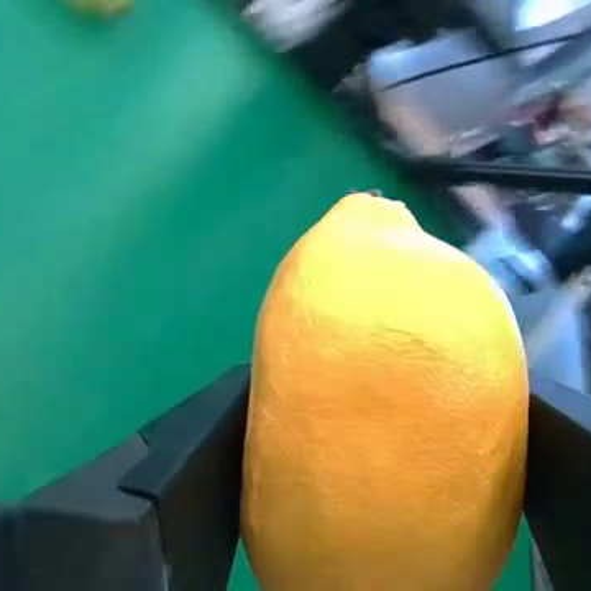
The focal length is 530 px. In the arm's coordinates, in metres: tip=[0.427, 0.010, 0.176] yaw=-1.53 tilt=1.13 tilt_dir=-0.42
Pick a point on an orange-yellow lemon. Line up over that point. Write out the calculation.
Orange-yellow lemon: at (388, 396)
Spot straight below the gripper: (51, 523)
Gap right in the image ~ -0.024 m, ignoring height (the point only appears right of the landing spot because of the viewpoint)
Gap up in the image ~ -0.015 m, ignoring height (the point only appears above the landing spot because of the viewpoint)
Image right, in the arm's axes = (cos(yaw), sin(yaw)) = (cos(-1.53), sin(-1.53)) = (0.041, -0.999)
Image up, in the arm's axes = (-sin(yaw), cos(yaw)) = (0.999, 0.041)
Move = gap right * image right + gap up * image up = -0.024 * (0.041, -0.999) + (-0.015) * (0.999, 0.041) = (-0.016, 0.023) m
New position = tip + move = (0.427, 0.010) + (-0.016, 0.023) = (0.411, 0.033) m
Length of the move = sqrt((-0.016)**2 + 0.023**2) = 0.028 m
Lined up to begin with (within 0.02 m)? 0.028 >= 0.02, so no
